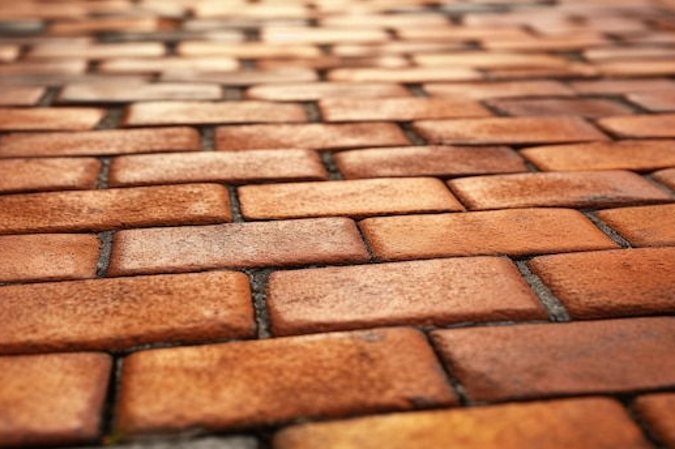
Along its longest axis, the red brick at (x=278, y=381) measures 0.20 m.
